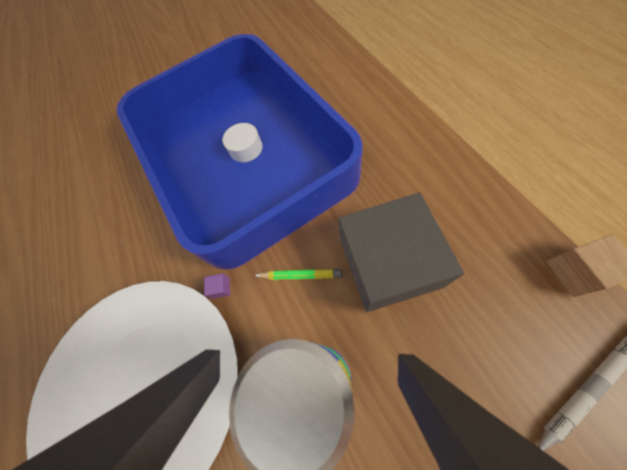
Given the box seen at [397, 252] and the block seen at [217, 286], return the one farther from the camera.
the block

The marker seen at [585, 398] and the spot at [102, 37]: which is further from the camera?
the spot at [102, 37]

If you measured from the camera, would the pencil seen at [302, 274] or the tray seen at [227, 185] be closer?
the pencil

what is distance of the spot at [270, 176] to the camera
A rough figure will do.
32 cm

How far apart are the marker seen at [585, 398] and the spot at [506, 197] in real space, point to point? A rough figure will do.
18 cm

